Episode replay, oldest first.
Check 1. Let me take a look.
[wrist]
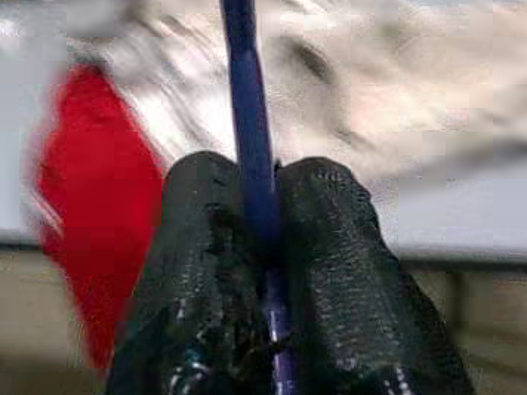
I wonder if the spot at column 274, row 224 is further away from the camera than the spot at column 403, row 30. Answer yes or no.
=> no
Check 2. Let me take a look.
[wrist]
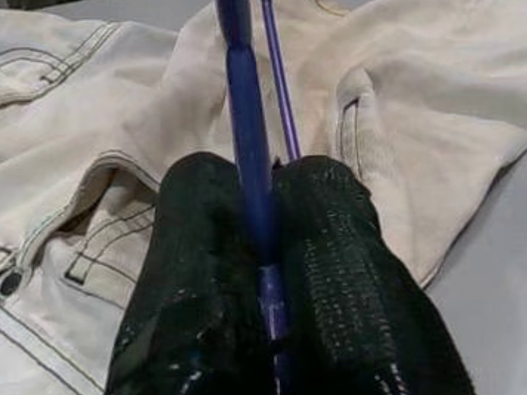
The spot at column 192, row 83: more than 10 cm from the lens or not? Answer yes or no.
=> yes
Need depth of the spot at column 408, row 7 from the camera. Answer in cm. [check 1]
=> 51.9
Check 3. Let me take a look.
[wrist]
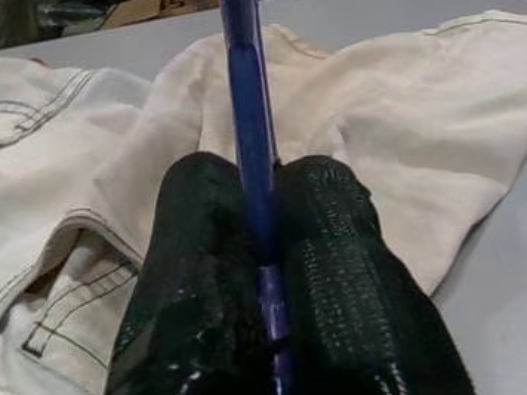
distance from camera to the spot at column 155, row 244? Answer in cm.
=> 7.5
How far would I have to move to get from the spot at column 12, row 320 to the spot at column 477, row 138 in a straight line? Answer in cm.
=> 21.8
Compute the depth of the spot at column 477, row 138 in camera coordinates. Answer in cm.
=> 29.1
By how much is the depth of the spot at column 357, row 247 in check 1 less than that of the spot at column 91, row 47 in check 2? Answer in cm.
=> 22.9
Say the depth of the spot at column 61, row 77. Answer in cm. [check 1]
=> 55.0
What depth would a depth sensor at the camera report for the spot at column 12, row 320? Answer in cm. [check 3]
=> 19.9
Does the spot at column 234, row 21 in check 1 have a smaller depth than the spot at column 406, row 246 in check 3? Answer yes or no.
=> yes
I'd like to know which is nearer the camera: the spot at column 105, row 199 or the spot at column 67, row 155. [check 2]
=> spot at column 105, row 199
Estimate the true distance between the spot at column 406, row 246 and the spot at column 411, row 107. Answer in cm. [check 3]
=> 11.1
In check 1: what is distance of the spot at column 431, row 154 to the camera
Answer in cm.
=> 35.3
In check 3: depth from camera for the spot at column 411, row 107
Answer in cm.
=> 31.0
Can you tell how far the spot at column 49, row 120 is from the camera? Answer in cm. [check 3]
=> 28.6
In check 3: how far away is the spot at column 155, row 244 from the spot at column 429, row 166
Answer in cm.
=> 21.5
